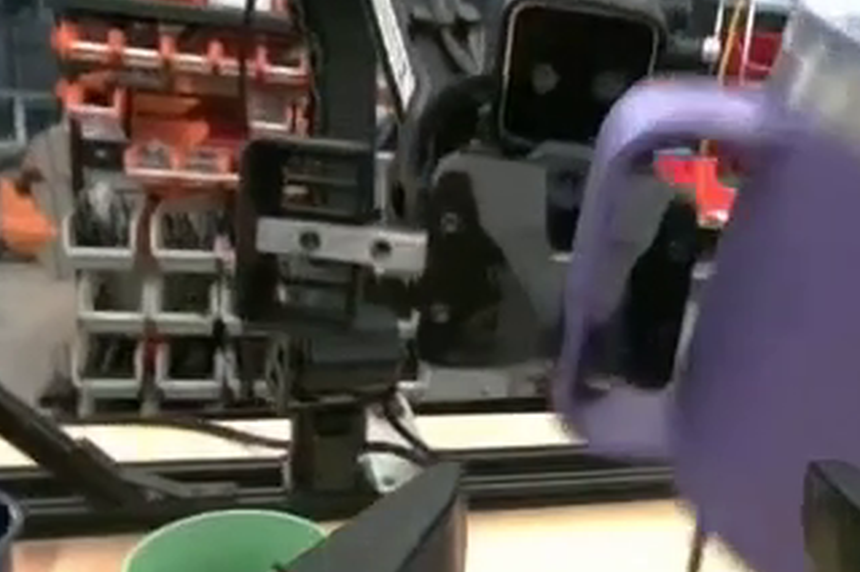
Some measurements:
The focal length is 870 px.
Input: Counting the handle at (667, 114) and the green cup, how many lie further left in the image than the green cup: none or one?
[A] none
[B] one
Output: [A] none
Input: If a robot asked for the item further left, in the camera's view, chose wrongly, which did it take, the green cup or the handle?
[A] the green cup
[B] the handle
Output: [B] the handle
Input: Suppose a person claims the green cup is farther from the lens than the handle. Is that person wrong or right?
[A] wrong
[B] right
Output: [B] right
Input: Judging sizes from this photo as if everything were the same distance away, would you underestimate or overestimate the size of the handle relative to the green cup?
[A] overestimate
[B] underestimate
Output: [A] overestimate
